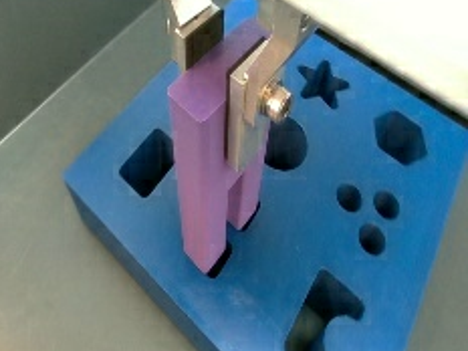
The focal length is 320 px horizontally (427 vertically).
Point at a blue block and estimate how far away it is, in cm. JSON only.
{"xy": [356, 255], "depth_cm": 20.5}
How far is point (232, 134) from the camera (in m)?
0.132
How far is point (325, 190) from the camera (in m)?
0.224
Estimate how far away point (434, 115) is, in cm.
25.6
